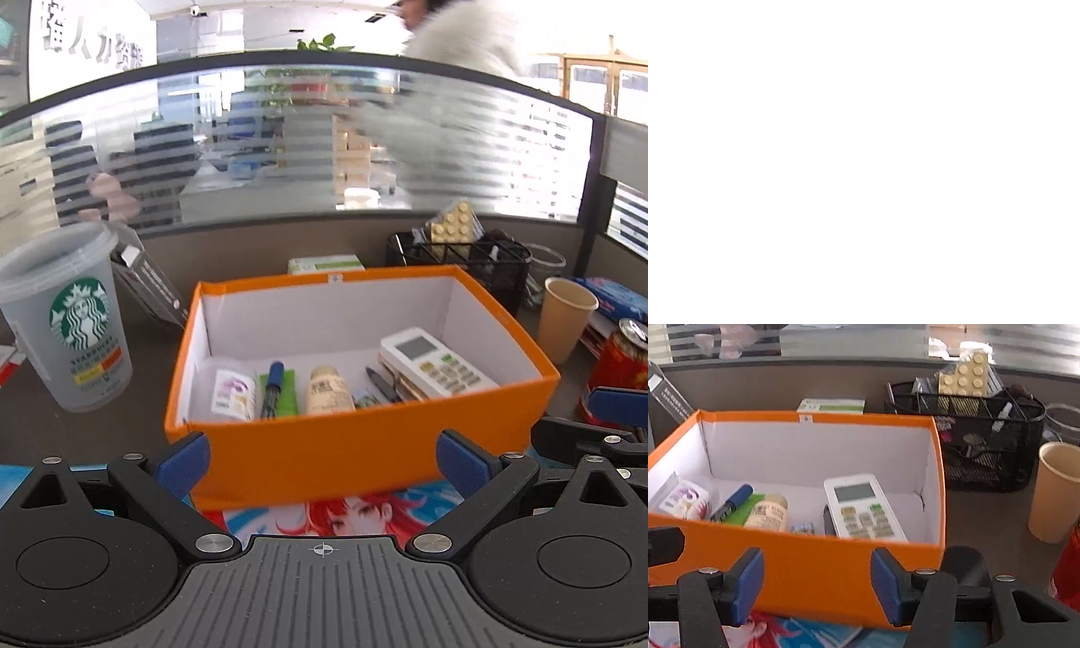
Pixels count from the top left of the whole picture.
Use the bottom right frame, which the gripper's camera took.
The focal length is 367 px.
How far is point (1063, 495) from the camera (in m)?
0.306
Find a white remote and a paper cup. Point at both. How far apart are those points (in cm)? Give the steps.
White remote: at (862, 508), depth ≈ 33.4 cm
Paper cup: at (1063, 491), depth ≈ 30.3 cm
Gap in the image plane ≈ 20.4 cm
Depth gap = 33.4 − 30.3 = 3.1 cm
Total distance = √(gap in the image plane² + depth gap²) = √(20.4² + 3.1²) = 20.6 cm
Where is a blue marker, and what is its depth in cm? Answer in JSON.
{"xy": [732, 503], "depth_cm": 40.2}
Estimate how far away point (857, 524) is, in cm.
31.5
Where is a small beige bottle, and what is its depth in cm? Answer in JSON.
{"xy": [769, 513], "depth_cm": 36.8}
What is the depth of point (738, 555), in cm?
26.4
